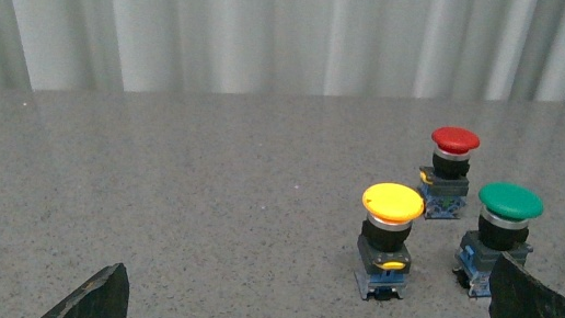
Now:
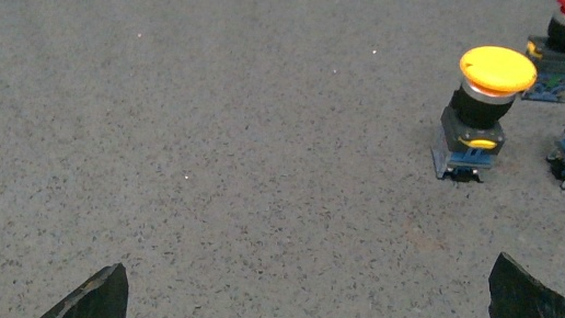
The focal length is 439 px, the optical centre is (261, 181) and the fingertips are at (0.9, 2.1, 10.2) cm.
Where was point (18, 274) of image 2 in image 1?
out of view
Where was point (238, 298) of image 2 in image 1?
out of view
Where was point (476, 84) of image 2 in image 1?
[378, 216]
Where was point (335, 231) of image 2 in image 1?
out of view
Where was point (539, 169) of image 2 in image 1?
[448, 280]
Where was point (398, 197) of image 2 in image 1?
out of view
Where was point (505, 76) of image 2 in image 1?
[399, 208]
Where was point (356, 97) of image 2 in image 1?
[284, 230]
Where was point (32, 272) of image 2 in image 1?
out of view
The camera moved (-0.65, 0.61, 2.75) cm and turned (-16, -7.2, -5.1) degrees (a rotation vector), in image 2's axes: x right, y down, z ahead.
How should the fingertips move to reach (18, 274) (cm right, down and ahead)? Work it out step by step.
Match in image 1: out of view, so can't triangulate
Depth ≈ 22.6 cm
Right of the camera ≈ -12.7 cm
Down from the camera ≈ 4.8 cm
Offset = (right, down, depth) − fingertips = (-12.7, 4.8, 22.6) − (0.9, 2.1, 10.2) = (-13.6, 2.7, 12.4) cm
Would the fingertips close on that exact spot? no
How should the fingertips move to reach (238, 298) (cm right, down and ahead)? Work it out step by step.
Match in image 1: out of view, so can't triangulate
Depth ≈ 21.5 cm
Right of the camera = (x − centre x) × depth / focal length = (238 − 261) × 21.5 / 439 = -1.1 cm
Down from the camera = (y − centre y) × depth / focal length = (298 − 181) × 21.5 / 439 = 5.7 cm
Offset = (right, down, depth) − fingertips = (-1.1, 5.7, 21.5) − (0.9, 2.1, 10.2) = (-2.0, 3.6, 11.3) cm
Would the fingertips close on that exact spot? no
